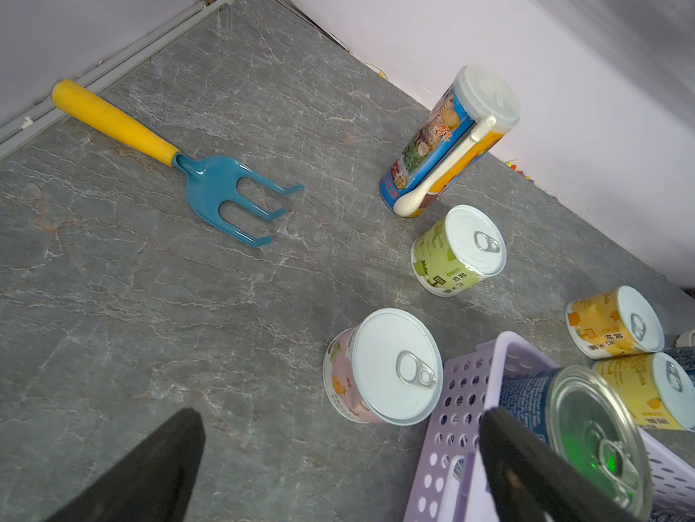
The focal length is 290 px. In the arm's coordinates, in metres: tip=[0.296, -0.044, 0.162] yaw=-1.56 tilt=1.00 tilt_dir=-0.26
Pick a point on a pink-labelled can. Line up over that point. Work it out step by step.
Pink-labelled can: at (383, 363)
Spot straight below the gripper: (258, 421)
Gap right in the picture: about 0.074 m
Gap up in the picture: about 0.034 m
Picture right, in the arm's axes = (cos(yaw), sin(yaw)) = (cos(-1.56), sin(-1.56)) = (0.011, -1.000)
Picture up, in the arm's axes = (-sin(yaw), cos(yaw)) = (1.000, 0.011)
Move = gap right * picture right + gap up * picture up = 0.074 * (0.011, -1.000) + 0.034 * (1.000, 0.011) = (0.035, -0.074) m
New position = tip + move = (0.296, -0.044) + (0.035, -0.074) = (0.331, -0.118) m
Length of the move = sqrt(0.035^2 + (-0.074)^2) = 0.082 m
Lined up before moving (within 0.02 m)? 0.082 >= 0.02, so no
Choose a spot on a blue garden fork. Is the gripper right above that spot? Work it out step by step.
Blue garden fork: at (215, 172)
Spot straight below the gripper: (258, 421)
Gap right in the picture: about -0.066 m
Gap up in the picture: about 0.196 m
Picture right, in the arm's axes = (cos(yaw), sin(yaw)) = (cos(-1.56), sin(-1.56)) = (0.011, -1.000)
Picture up, in the arm's axes = (-sin(yaw), cos(yaw)) = (1.000, 0.011)
Move = gap right * picture right + gap up * picture up = -0.066 * (0.011, -1.000) + 0.196 * (1.000, 0.011) = (0.195, 0.068) m
New position = tip + move = (0.296, -0.044) + (0.195, 0.068) = (0.491, 0.024) m
Length of the move = sqrt(0.195^2 + 0.068^2) = 0.207 m
Lined up (within 0.02 m)? 0.207 >= 0.02, so no
